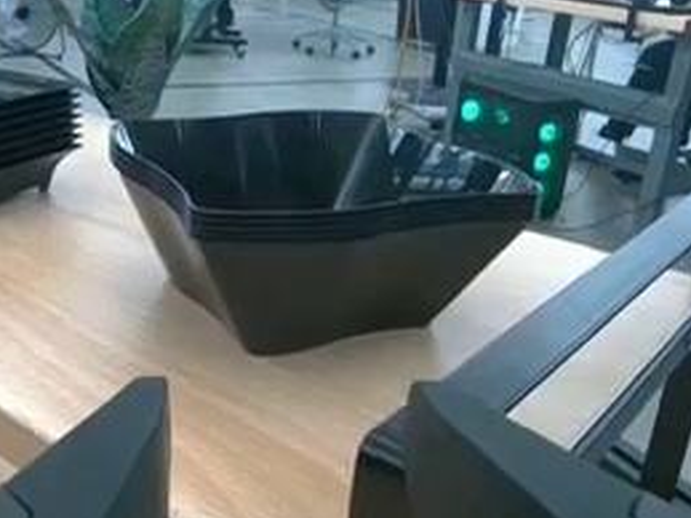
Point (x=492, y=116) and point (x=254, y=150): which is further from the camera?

point (x=492, y=116)

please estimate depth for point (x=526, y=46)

approximately 3.565 m

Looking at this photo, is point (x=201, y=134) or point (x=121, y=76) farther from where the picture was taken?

point (x=121, y=76)

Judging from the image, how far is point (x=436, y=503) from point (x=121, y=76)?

approximately 0.618 m

